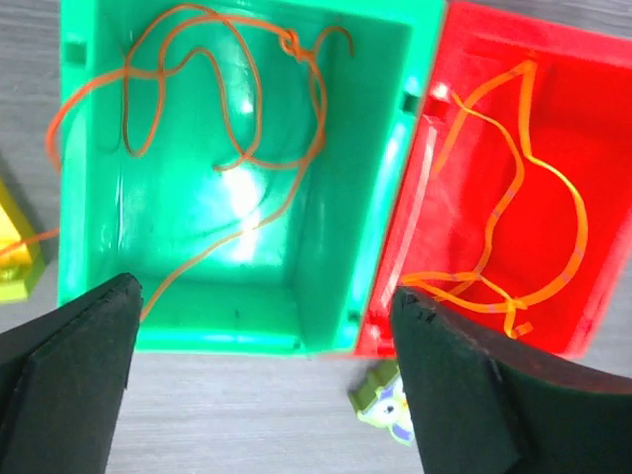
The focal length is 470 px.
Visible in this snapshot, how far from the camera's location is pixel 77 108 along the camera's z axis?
13.8 centimetres

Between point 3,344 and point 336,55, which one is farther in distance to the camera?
point 336,55

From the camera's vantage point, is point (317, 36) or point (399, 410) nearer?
point (317, 36)

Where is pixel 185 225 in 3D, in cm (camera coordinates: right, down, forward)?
(-7.0, -0.6, 24.3)

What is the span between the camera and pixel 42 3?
18.9 centimetres

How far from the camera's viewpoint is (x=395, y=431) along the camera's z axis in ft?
1.056

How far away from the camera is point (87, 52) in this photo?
0.438 ft

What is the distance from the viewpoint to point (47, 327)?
0.093 metres

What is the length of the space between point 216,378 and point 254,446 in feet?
0.222

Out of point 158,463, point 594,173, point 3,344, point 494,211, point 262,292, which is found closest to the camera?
point 3,344

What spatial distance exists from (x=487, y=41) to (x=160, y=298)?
0.187 m

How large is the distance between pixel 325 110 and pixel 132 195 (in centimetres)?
10.7

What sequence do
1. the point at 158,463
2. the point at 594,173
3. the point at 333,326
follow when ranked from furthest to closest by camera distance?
the point at 158,463
the point at 594,173
the point at 333,326

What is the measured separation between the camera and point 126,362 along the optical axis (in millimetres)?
129

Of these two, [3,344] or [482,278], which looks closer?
[3,344]

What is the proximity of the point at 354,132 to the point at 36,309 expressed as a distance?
19.6 cm

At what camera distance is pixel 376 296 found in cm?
19.6

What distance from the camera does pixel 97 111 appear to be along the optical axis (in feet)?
0.491

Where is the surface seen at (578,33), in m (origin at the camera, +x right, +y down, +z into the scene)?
(0.094, -0.073, 0.173)

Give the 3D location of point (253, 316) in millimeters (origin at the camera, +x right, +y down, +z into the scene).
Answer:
(-34, 42, 244)

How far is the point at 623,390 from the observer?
0.212 feet

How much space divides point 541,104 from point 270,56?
14.4 cm

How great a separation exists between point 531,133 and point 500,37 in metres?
0.108
